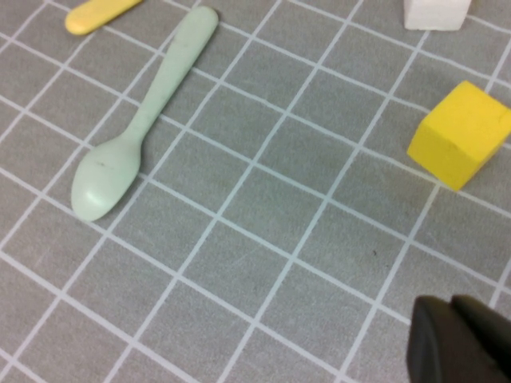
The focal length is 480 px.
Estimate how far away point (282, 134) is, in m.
0.29
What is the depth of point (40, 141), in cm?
29.9
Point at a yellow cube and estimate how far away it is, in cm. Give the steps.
Pixel: (467, 134)
Endpoints: (432, 110), (490, 157)
Apparent span = sqrt((490 - 432)^2 + (157 - 110)^2) = 75 px
Real span: about 3.7 cm
Depth = focal length * real span / apparent span = 480 * 3.7 / 75 = 23.7 cm
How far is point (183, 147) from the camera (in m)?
0.29
